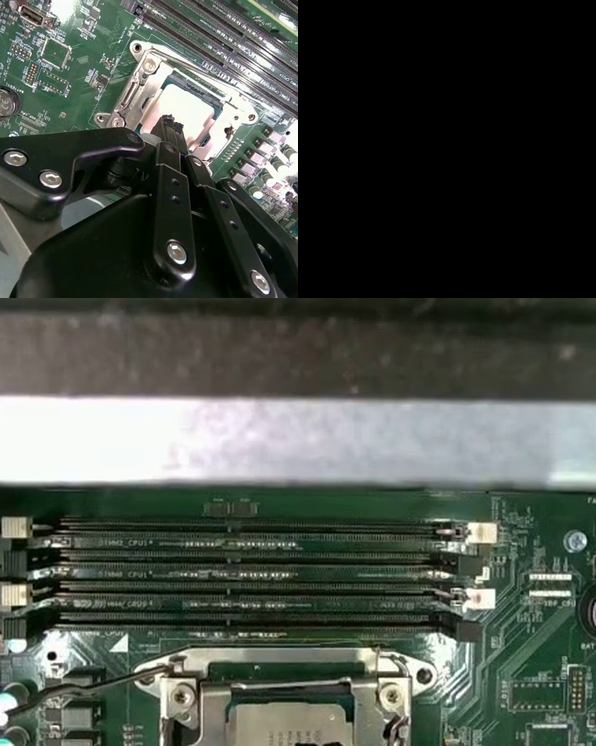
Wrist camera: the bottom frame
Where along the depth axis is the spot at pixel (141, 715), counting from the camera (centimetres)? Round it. 18 centimetres
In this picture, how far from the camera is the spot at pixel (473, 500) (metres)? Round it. 0.19 metres
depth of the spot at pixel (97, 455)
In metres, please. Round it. 0.03 metres
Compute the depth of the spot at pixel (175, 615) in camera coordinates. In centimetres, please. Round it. 18 centimetres
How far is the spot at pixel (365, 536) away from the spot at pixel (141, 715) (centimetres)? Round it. 10 centimetres
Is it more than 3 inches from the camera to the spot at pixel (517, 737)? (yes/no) yes
